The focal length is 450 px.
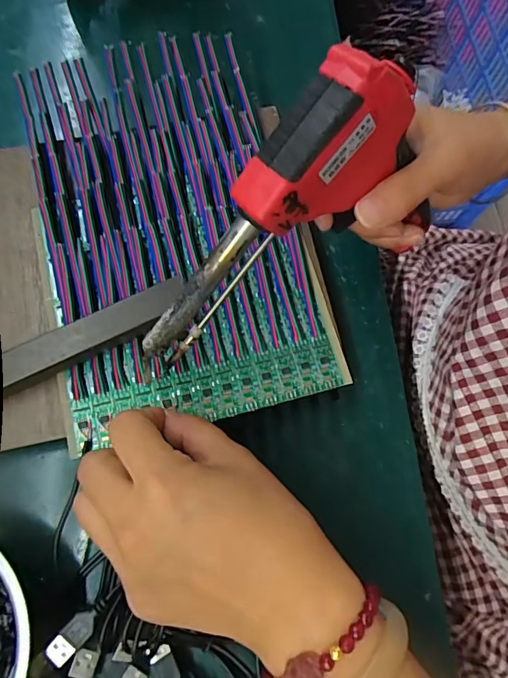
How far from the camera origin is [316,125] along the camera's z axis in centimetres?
18.8

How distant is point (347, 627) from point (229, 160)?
0.262 metres

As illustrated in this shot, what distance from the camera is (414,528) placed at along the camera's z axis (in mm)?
276

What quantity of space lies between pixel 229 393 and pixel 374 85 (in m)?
0.170

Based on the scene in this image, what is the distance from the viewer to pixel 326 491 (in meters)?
0.282

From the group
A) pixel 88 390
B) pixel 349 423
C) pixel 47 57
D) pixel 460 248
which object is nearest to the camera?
pixel 88 390

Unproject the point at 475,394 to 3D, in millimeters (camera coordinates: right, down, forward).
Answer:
(132, 33, 269)

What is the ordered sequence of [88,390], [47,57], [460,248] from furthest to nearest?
[460,248]
[47,57]
[88,390]

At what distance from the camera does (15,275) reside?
0.282m

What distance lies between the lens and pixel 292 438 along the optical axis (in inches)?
11.34

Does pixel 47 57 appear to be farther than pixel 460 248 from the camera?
No

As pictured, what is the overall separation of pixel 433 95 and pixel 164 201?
1.094 m

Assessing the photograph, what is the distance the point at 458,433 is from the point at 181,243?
20.7 cm

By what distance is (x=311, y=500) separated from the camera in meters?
0.281

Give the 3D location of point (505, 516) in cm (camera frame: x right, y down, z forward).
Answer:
(14.9, 10.5, 26.9)

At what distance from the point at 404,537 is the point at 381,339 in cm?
12.4

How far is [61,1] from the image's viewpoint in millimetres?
381

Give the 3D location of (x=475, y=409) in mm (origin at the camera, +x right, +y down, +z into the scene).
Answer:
(133, 42, 270)

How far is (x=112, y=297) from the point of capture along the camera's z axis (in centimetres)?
27.8

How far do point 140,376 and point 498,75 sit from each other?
1.040m

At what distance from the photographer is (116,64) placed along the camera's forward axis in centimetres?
29.7

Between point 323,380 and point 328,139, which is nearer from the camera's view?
point 328,139

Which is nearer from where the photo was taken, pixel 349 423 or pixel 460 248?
pixel 349 423
